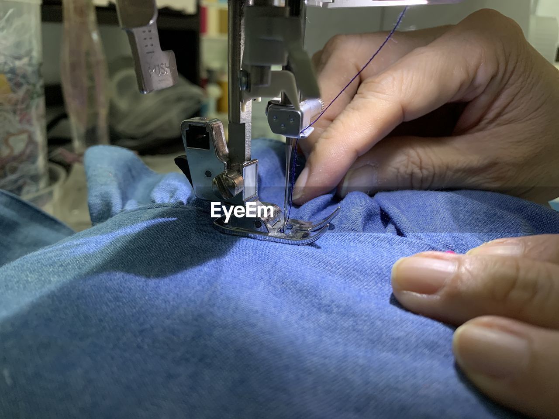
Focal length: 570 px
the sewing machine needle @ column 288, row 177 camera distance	5.7 inches
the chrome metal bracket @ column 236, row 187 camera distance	5.5 inches
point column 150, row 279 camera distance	5.1 inches
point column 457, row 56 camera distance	6.4 inches
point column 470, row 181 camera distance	6.6 inches
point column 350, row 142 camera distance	6.5 inches
